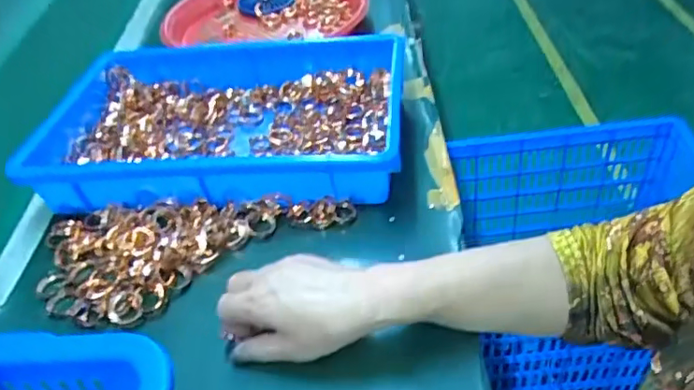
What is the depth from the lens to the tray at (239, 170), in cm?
57.7
